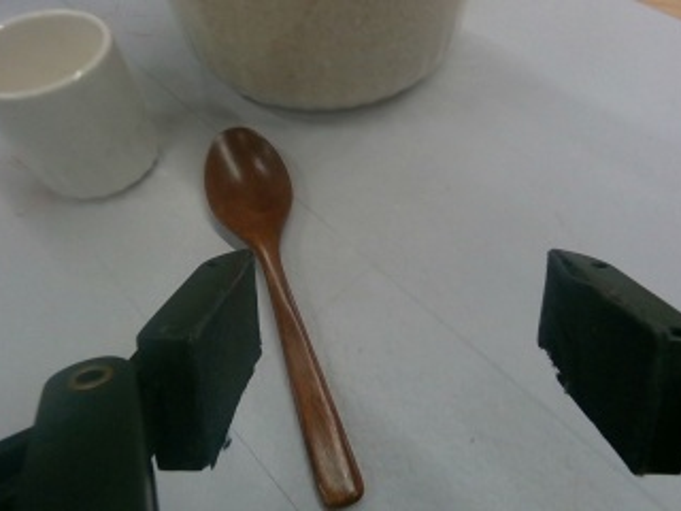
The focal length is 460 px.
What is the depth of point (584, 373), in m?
0.085
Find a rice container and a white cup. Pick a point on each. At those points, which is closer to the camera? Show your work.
Rice container: pixel (320, 50), depth ≈ 21.9 cm
White cup: pixel (58, 101), depth ≈ 18.8 cm
Depths: 18.8 < 21.9
Answer: white cup
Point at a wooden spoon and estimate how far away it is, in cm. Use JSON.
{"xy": [275, 282], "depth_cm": 20.7}
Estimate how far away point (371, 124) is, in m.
0.270
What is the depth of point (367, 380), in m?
0.190
